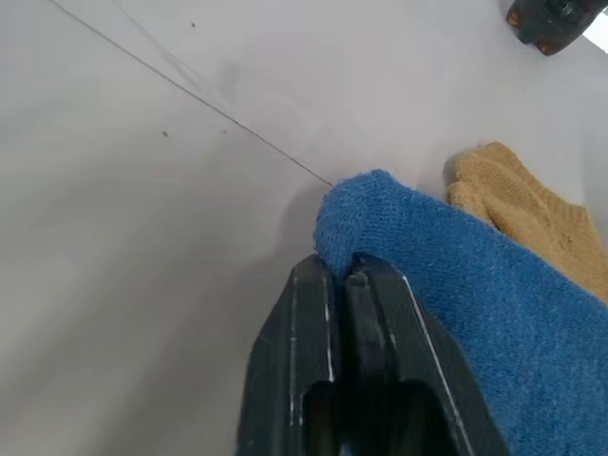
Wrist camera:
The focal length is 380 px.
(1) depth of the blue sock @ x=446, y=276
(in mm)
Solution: 103
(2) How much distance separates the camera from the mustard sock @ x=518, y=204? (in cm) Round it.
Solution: 19
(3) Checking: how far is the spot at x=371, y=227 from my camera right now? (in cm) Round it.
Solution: 10
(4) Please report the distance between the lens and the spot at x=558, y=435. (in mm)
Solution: 96
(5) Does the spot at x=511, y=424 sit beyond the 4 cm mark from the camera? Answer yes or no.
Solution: yes
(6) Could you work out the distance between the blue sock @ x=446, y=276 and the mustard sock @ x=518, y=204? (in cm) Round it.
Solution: 11
